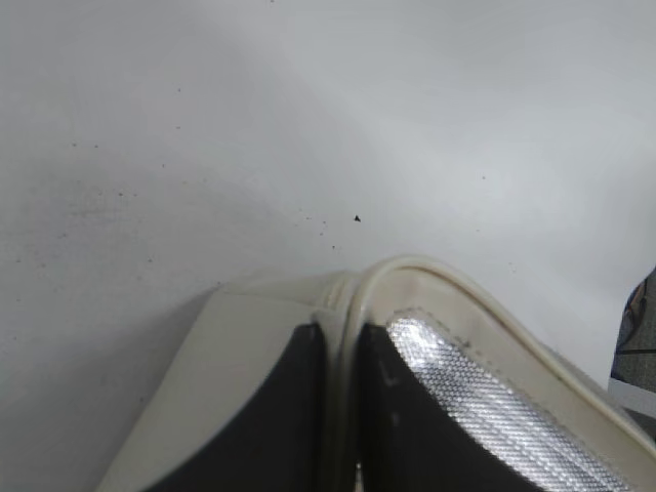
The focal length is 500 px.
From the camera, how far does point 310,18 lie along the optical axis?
28.2 centimetres

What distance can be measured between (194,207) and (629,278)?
28.4 centimetres

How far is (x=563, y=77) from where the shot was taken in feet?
1.120

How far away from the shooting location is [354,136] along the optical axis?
279 mm

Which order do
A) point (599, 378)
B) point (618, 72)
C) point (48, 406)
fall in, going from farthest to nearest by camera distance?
point (618, 72) → point (599, 378) → point (48, 406)

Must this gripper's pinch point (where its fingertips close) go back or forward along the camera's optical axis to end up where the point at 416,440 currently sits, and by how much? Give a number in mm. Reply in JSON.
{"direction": "back", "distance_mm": 46}

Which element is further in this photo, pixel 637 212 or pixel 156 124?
pixel 637 212

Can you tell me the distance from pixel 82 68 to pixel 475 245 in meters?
0.225

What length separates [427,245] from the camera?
0.285 meters

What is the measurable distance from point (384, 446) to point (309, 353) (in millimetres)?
31

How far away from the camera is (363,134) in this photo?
11.08 inches

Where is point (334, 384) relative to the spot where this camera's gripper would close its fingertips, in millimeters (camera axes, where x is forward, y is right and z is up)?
(-13, -1, 2)

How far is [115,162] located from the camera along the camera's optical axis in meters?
0.235

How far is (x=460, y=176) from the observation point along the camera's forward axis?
300 millimetres

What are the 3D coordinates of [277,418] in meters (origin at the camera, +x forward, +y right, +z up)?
(0.079, -0.008, -0.030)

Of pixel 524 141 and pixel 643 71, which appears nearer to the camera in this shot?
pixel 524 141

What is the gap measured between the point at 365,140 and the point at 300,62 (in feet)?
0.182

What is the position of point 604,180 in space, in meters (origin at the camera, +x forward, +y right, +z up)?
(0.341, 0.185, 0.032)

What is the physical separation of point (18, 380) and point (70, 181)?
86 mm

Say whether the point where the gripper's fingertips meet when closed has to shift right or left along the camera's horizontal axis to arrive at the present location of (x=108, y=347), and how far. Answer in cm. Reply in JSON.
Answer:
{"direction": "left", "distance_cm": 9.9}

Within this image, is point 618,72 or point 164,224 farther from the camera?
point 618,72

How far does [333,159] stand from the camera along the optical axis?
273 millimetres

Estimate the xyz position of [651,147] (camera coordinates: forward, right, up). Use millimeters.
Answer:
(362, 230, 59)

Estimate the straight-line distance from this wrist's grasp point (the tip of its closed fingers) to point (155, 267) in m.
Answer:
0.141

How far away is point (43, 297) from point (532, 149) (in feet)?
0.931

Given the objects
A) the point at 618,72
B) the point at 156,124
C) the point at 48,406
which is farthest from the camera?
the point at 618,72

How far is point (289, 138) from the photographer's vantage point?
0.266 meters
